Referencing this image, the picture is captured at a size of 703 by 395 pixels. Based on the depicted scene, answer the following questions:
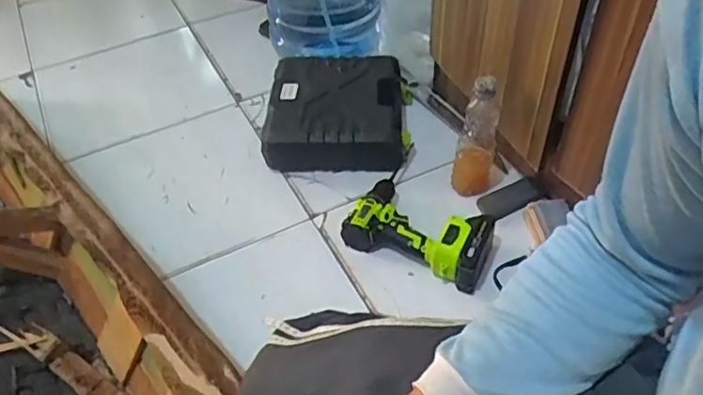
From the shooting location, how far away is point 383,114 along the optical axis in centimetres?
113.1

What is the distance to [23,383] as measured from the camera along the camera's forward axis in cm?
72.9

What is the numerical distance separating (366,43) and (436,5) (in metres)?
0.220

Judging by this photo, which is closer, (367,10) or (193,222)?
(193,222)

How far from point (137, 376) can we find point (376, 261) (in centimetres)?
39.7

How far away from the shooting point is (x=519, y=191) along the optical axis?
1043mm

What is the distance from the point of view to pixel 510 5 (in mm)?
898

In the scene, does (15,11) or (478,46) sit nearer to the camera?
(478,46)

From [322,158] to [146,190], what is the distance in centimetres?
32.0

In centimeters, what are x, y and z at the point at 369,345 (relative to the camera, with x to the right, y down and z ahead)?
(1.6, 13.2, 51.8)

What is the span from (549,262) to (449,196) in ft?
2.003

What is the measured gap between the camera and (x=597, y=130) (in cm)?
83.1

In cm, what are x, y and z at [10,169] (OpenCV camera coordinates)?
(-55.0, -4.5, 94.0)

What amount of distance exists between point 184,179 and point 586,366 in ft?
2.733

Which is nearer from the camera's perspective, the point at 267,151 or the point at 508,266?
the point at 508,266

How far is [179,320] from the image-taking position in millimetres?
718

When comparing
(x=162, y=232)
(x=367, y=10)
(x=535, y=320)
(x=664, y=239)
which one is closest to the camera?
(x=664, y=239)

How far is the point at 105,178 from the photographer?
3.305 ft

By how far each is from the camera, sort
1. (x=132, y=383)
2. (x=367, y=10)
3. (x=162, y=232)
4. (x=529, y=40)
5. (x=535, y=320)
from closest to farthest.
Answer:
1. (x=535, y=320)
2. (x=132, y=383)
3. (x=529, y=40)
4. (x=162, y=232)
5. (x=367, y=10)

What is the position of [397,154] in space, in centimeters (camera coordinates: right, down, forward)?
(8.6, -8.0, 109.4)

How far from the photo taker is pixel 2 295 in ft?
2.715

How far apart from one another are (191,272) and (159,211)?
0.146 m

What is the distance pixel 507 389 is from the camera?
422 millimetres
